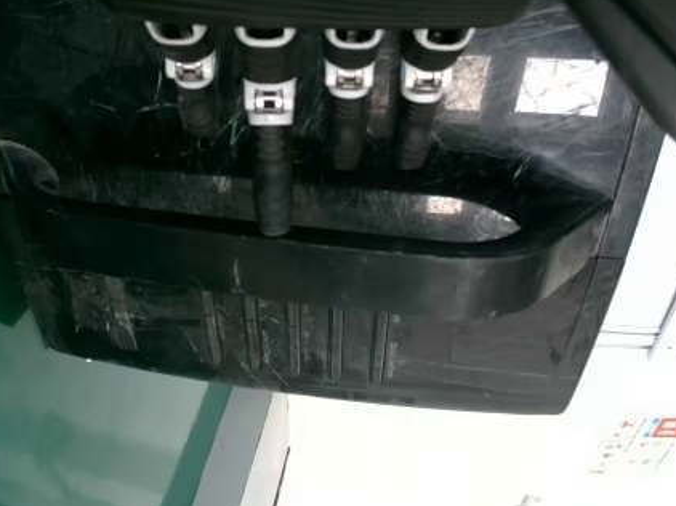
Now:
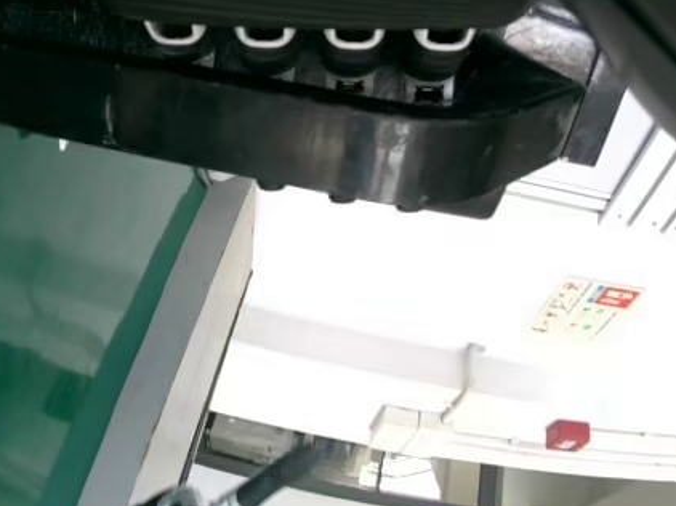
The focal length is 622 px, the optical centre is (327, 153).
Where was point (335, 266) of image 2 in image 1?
[377, 435]
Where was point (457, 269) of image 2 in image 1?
[505, 425]
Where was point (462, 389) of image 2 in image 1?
out of view
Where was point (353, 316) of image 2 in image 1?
[399, 482]
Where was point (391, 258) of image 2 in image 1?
[435, 421]
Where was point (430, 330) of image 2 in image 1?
[481, 488]
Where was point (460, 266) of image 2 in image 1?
[508, 421]
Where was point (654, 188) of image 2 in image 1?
out of view
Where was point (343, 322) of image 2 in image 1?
[389, 489]
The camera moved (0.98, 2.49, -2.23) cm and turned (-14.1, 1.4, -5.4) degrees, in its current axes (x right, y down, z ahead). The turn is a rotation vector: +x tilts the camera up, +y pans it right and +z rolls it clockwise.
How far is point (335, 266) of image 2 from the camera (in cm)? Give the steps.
Match in image 1: (377, 435)
Lens distortion: too large to triangulate
Depth by eye ≈ 99.2 cm
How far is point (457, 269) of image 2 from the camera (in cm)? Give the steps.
Match in image 1: (505, 425)
Lens distortion: too large to triangulate
Depth by eye ≈ 92.2 cm
